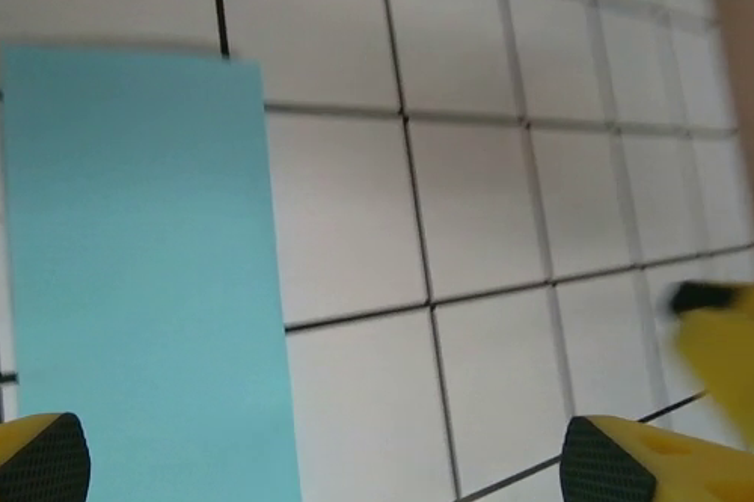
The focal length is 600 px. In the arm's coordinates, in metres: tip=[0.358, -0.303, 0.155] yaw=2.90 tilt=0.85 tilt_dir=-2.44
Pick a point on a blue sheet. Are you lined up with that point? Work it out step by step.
Blue sheet: at (148, 333)
Where the gripper would land if lowered vertically: (92, 385)
Error right in the image ≈ 0.019 m
Error up in the image ≈ 0.019 m
Image right, in the arm's axes = (cos(yaw), sin(yaw)) = (cos(2.90), sin(2.90)) = (-0.971, 0.239)
Image up, in the arm's axes = (-sin(yaw), cos(yaw)) = (-0.239, -0.971)
Move = error right × image right + error up × image up = 0.019 × (-0.971, 0.239) + 0.019 × (-0.239, -0.971) = (-0.023, -0.014) m
New position = tip + move = (0.358, -0.303) + (-0.023, -0.014) = (0.335, -0.317) m
Distance to move = √((-0.023)² + (-0.014)²) = 0.027 m
Lined up (within 0.02 m)? 0.027 ≥ 0.02, so no
